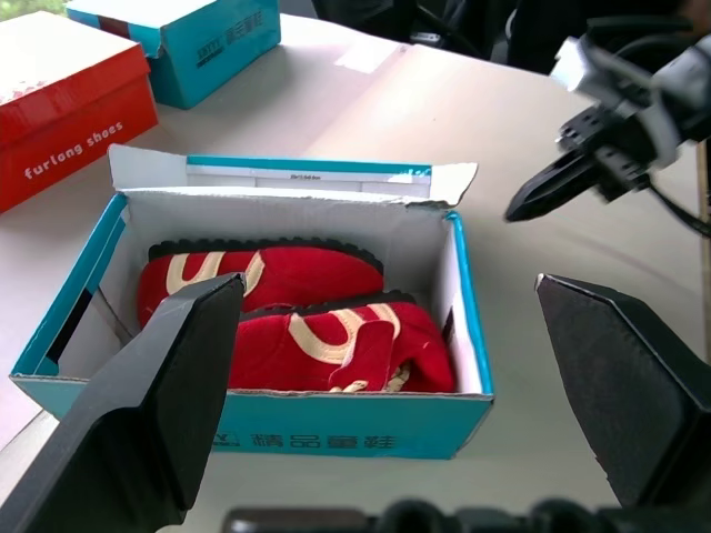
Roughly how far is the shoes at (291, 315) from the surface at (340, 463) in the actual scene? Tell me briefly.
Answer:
The Euclidean distance from the shoes at (291, 315) to the surface at (340, 463) measures 94 millimeters.
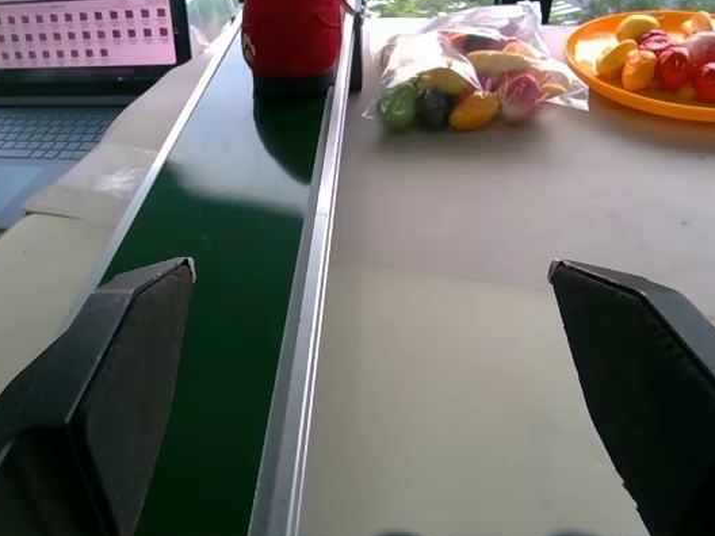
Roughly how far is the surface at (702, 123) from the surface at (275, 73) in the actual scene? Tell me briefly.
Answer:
The Euclidean distance from the surface at (702, 123) to the surface at (275, 73) measures 334 millimeters.
